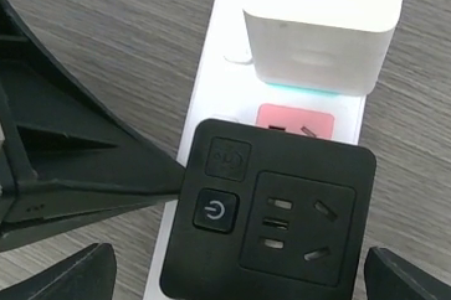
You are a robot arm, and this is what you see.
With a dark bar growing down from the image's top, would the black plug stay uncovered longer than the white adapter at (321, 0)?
yes
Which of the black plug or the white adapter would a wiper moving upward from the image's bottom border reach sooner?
the black plug
